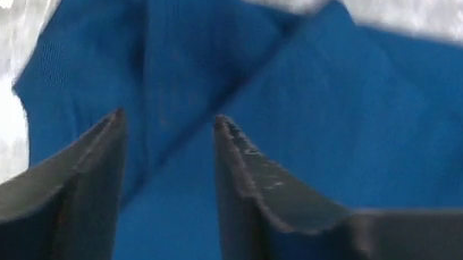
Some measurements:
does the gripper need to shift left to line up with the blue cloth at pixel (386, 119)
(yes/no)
no
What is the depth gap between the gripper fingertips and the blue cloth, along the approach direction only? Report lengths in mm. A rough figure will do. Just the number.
56
